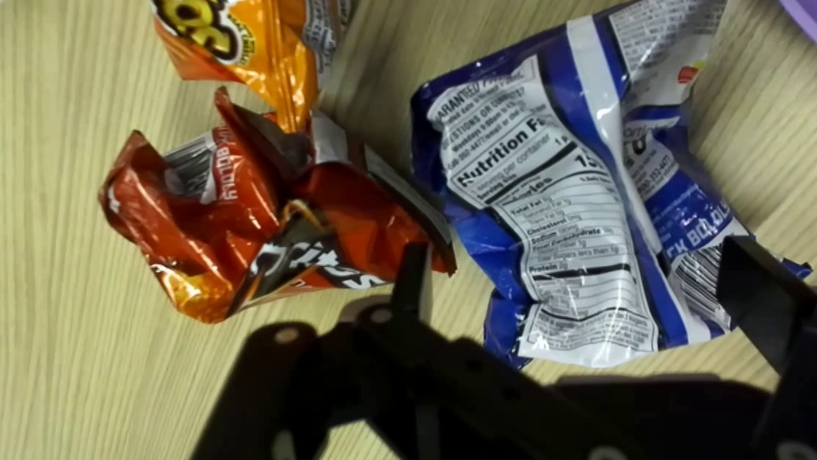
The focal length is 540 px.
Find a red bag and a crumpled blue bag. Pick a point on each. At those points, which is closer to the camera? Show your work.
Red bag: at (228, 228), depth ≈ 21.2 cm
Crumpled blue bag: at (572, 190), depth ≈ 17.9 cm
Comparison: 17.9 < 21.2
Closer: crumpled blue bag
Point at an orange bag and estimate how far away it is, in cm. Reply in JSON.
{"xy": [271, 21], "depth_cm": 16.7}
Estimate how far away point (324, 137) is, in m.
0.20
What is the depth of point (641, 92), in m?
0.16
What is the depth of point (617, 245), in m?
0.18
